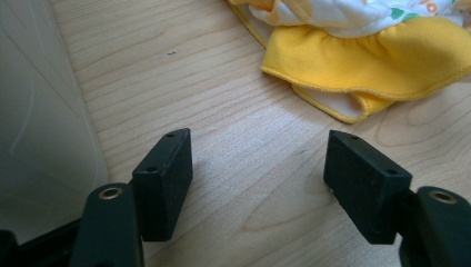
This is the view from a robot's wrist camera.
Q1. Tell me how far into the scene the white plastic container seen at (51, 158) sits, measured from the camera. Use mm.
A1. 68 mm.

